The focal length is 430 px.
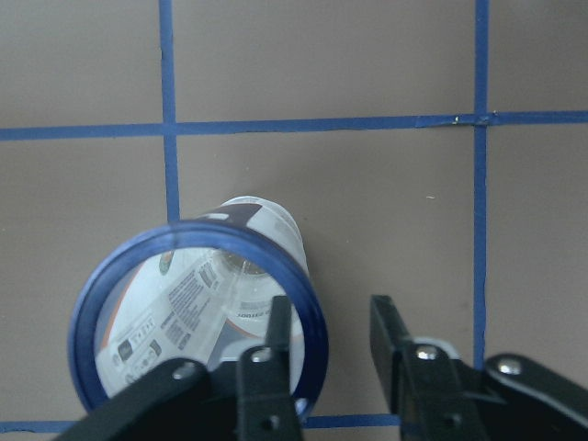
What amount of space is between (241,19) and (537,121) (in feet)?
0.795

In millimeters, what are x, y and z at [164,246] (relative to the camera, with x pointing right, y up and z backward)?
(-49, -10, -153)

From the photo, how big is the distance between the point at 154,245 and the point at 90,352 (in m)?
0.047

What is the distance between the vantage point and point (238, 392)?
0.095 m

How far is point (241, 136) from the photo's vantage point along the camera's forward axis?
335 mm

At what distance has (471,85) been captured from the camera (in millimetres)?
332

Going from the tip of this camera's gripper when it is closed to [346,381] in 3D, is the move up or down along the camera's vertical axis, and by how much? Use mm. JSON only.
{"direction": "down", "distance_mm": 91}

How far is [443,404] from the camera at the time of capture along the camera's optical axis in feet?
0.283

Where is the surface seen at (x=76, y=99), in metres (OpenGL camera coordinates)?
(-0.176, 0.093, -0.335)

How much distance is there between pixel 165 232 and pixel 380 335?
3.24 inches

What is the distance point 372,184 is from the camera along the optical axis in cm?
33.6

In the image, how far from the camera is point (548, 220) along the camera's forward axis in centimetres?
33.6

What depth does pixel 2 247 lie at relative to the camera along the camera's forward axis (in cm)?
34.0

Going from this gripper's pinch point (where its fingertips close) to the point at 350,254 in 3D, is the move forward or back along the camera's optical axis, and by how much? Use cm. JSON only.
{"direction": "forward", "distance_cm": 17.9}

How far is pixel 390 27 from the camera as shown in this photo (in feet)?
1.084

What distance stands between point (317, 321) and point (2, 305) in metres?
0.309

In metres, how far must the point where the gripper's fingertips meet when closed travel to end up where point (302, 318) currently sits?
0.012

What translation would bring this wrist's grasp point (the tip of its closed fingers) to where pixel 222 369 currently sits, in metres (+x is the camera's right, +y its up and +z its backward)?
(-0.032, 0.000, 0.049)

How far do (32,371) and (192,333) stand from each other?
23.6 cm

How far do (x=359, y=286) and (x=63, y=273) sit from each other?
0.771 feet

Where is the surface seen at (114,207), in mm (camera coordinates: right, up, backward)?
(-147, 9, -338)

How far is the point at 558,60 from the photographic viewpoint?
330 mm
